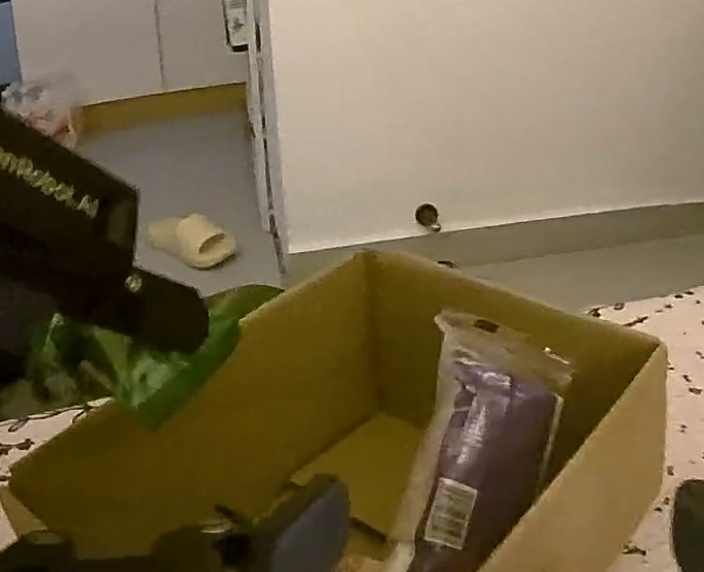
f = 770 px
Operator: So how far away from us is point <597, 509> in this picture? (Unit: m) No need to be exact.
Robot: 0.24 m
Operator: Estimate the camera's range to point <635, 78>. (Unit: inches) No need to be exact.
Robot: 54 in
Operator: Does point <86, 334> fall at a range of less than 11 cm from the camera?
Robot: no
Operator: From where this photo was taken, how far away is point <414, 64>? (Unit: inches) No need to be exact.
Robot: 51 in
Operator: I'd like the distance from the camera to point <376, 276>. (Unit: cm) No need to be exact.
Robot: 36 cm
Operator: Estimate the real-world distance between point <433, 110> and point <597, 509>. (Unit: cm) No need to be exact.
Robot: 117 cm
